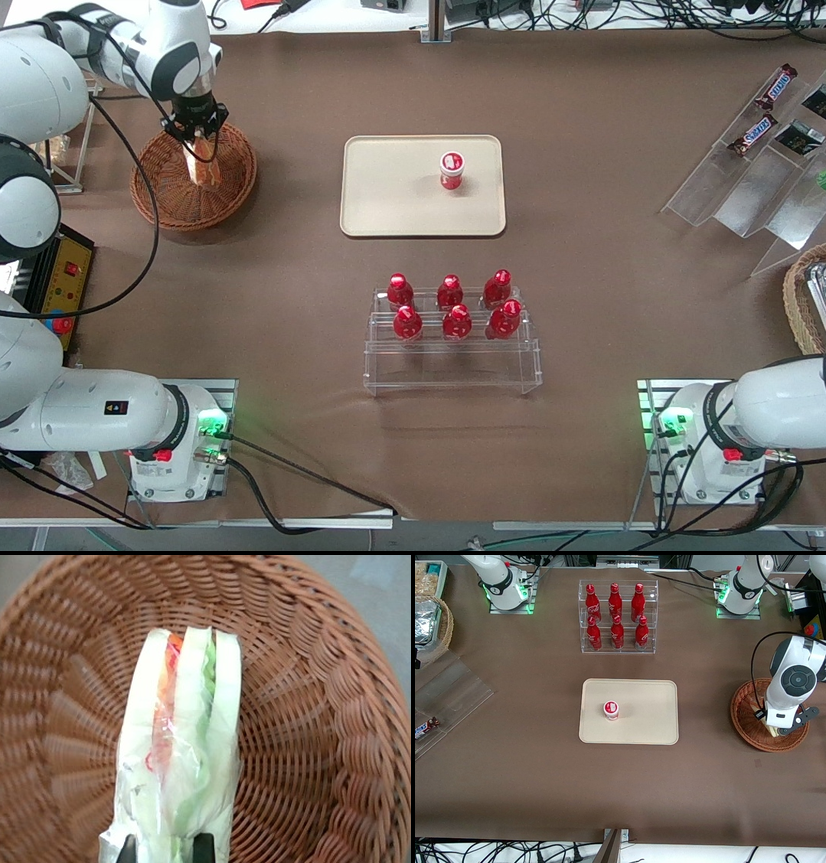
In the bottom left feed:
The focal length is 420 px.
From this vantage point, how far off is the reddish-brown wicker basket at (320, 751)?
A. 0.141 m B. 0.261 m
B
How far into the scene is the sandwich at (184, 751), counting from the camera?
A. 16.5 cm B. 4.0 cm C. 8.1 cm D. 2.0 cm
A
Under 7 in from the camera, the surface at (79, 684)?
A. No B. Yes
A
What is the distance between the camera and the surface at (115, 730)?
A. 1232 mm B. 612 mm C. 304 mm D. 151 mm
C
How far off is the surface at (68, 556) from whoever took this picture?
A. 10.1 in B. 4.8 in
A
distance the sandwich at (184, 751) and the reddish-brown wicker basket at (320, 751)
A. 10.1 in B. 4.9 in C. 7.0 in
B
